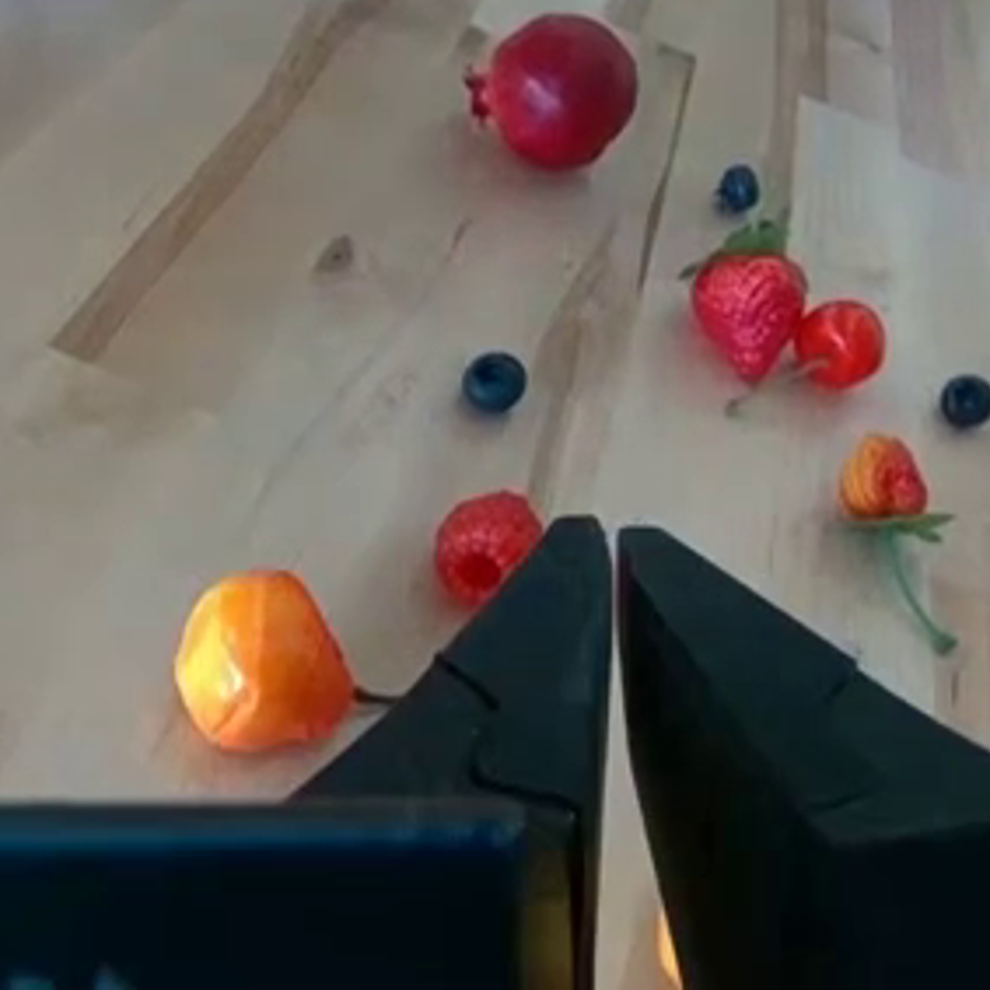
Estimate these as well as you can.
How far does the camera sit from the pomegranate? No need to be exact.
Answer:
about 35cm
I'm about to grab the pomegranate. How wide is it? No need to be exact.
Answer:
about 5cm
